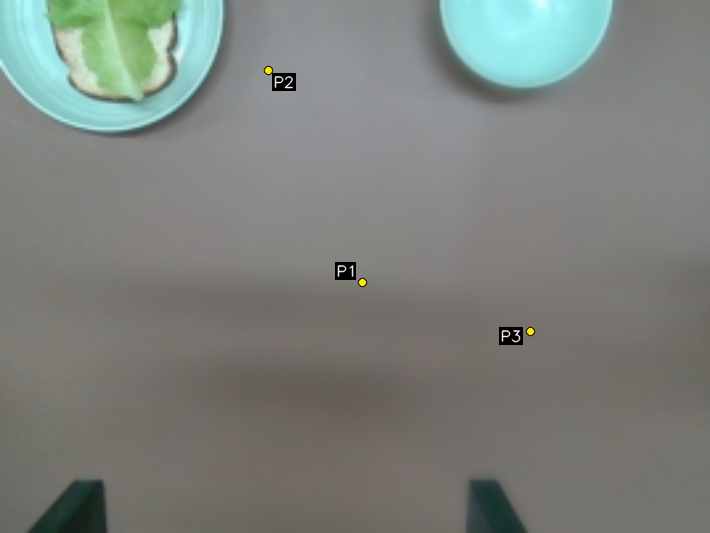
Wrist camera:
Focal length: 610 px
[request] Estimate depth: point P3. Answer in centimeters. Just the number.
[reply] 57.5
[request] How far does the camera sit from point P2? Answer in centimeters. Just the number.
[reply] 53.1
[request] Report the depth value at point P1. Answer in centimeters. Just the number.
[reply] 56.1
